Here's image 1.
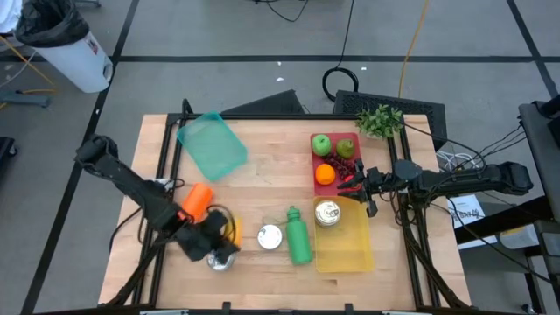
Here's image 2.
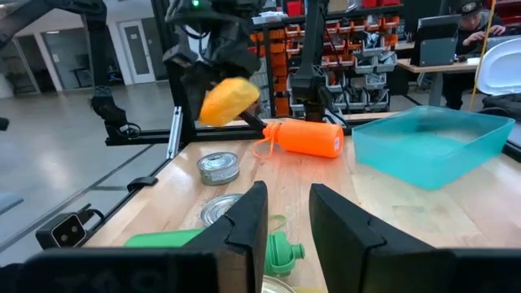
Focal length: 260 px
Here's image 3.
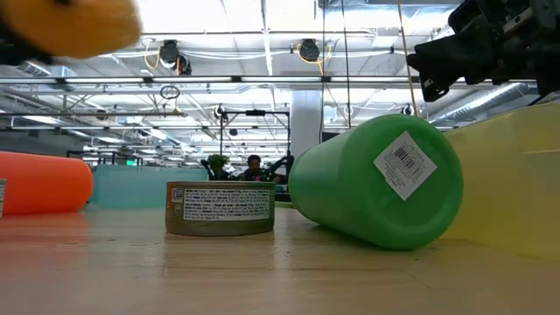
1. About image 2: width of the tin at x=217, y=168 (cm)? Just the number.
7.5
